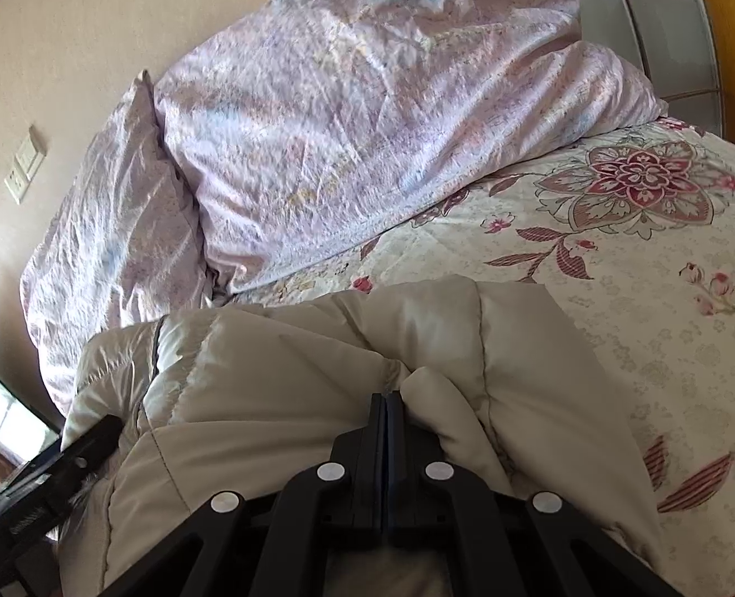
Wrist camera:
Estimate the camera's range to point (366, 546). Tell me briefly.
From where the picture was taken, point (366, 546) is about 6.4 cm away.
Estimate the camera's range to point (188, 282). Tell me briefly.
From where the picture was taken, point (188, 282) is about 38.1 cm away.
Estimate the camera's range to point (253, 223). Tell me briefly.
From where the picture was taken, point (253, 223) is about 35.2 cm away.
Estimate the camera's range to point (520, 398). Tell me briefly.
From where the picture was taken, point (520, 398) is about 10.0 cm away.
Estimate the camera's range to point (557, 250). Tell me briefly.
From where the picture was taken, point (557, 250) is about 19.6 cm away.
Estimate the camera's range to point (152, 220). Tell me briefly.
From where the picture was taken, point (152, 220) is about 36.6 cm away.
